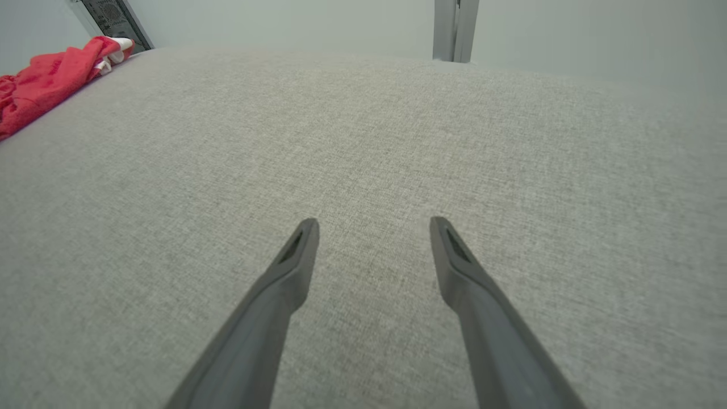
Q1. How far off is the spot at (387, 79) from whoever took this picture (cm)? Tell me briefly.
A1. It's roughly 24.1 centimeters from the lens.

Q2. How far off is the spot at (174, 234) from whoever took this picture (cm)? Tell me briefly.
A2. It's roughly 14.8 centimeters from the lens.

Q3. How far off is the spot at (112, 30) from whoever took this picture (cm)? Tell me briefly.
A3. It's roughly 88.8 centimeters from the lens.

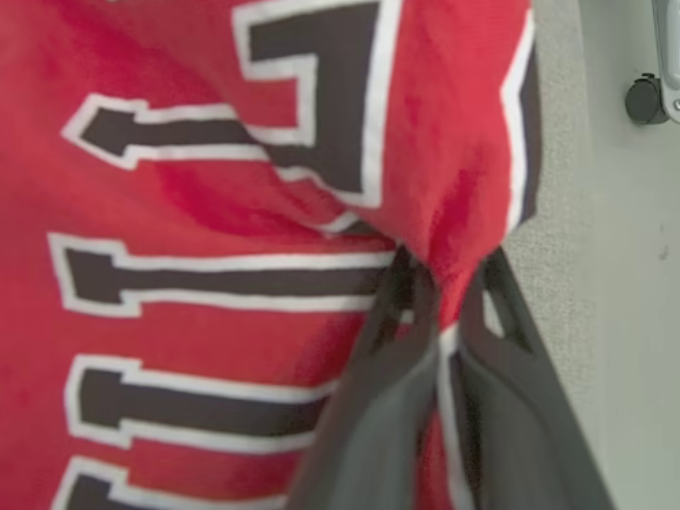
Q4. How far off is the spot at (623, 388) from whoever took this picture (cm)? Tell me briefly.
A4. It's roughly 75.0 centimeters from the lens.

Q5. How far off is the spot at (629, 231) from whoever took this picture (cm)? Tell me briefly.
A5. It's roughly 80.1 centimeters from the lens.

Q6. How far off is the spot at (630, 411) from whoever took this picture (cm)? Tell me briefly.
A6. It's roughly 74.8 centimeters from the lens.

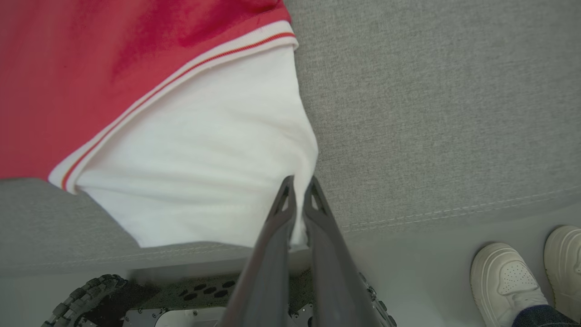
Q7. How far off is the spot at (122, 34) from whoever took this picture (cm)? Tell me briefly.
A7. It's roughly 12.6 centimeters from the lens.

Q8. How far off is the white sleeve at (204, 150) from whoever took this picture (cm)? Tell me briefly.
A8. It's roughly 12.2 centimeters from the lens.

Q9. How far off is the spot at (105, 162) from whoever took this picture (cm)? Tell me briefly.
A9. It's roughly 11.7 centimeters from the lens.

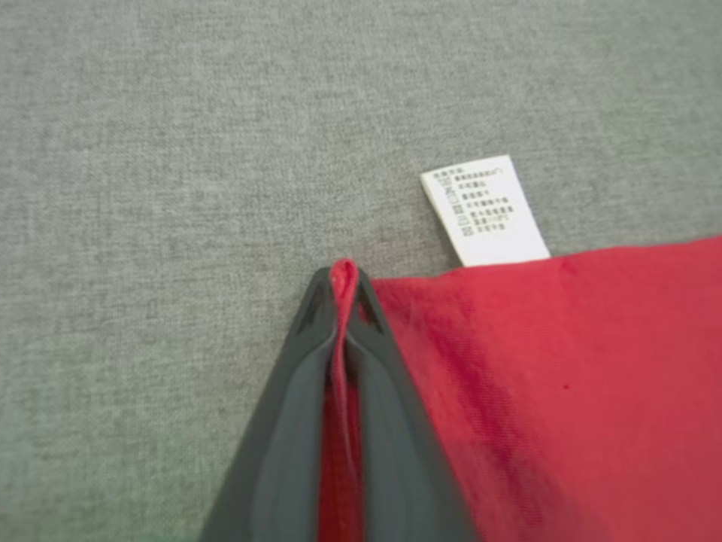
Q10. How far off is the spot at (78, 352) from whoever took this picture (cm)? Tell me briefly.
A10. It's roughly 7.7 centimeters from the lens.

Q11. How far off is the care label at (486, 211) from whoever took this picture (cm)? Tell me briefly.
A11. It's roughly 9.9 centimeters from the lens.

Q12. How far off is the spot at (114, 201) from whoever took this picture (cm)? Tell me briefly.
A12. It's roughly 8.6 centimeters from the lens.

